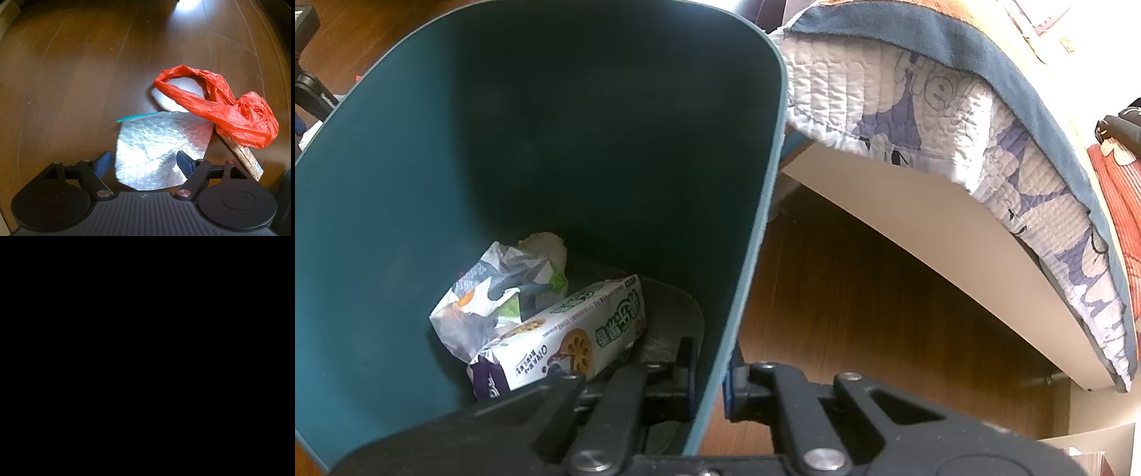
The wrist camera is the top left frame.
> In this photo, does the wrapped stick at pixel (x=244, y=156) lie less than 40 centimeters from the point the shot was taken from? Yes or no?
Yes.
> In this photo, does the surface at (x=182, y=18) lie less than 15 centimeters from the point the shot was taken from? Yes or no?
No.
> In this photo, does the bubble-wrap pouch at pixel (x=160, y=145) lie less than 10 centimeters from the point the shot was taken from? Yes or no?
No.
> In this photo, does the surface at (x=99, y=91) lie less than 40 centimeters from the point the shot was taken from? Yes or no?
Yes.
